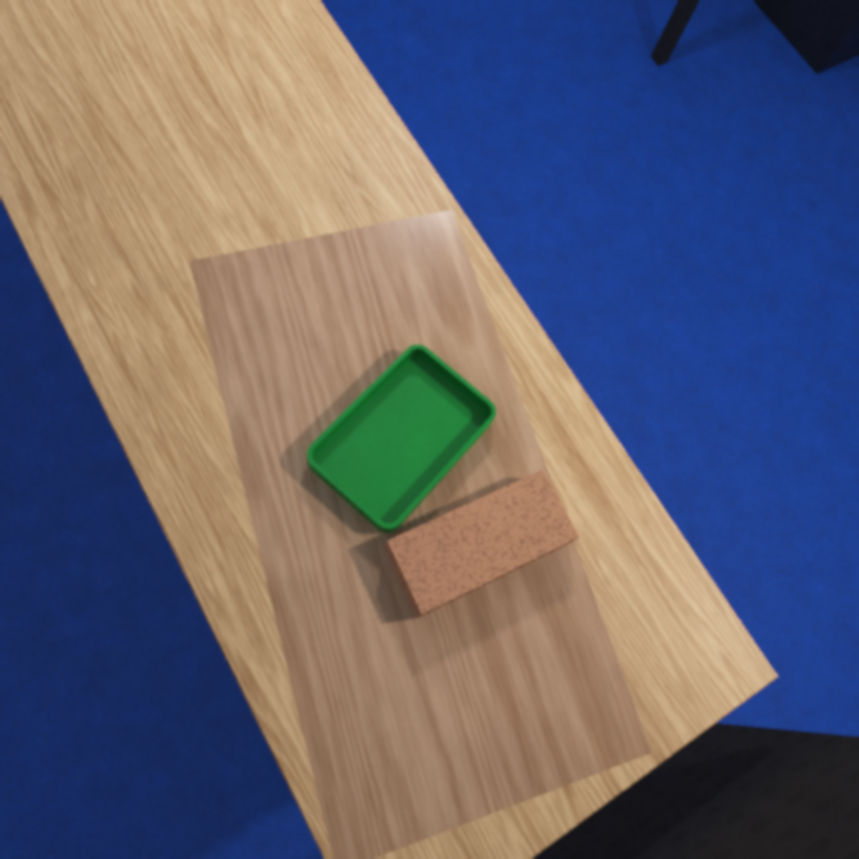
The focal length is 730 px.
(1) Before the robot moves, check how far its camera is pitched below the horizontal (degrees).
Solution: 69 degrees
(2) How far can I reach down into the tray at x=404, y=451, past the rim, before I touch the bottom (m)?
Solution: 0.021 m
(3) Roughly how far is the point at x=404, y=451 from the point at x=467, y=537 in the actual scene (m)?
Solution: 0.127 m
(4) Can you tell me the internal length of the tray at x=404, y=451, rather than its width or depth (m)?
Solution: 0.184 m
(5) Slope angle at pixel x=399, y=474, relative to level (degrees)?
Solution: 0 degrees
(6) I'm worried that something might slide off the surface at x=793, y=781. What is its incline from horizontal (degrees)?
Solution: 90 degrees
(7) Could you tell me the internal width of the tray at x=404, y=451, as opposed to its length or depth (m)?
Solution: 0.120 m
